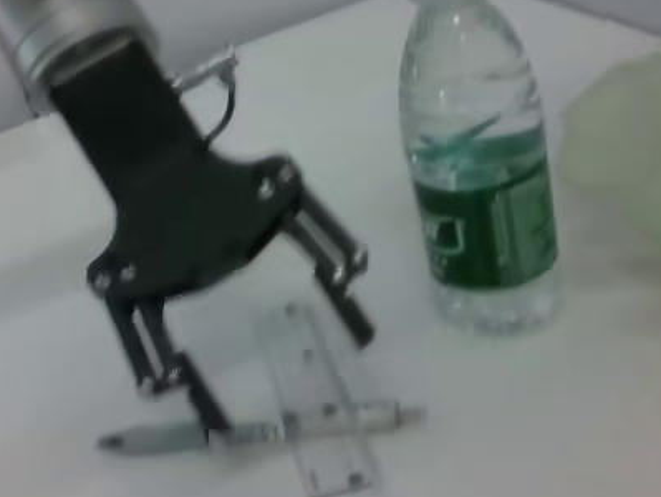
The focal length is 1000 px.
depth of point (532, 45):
29.3 inches
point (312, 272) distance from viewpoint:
21.3 inches
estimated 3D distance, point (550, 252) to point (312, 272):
5.7 inches
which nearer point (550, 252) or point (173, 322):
point (550, 252)
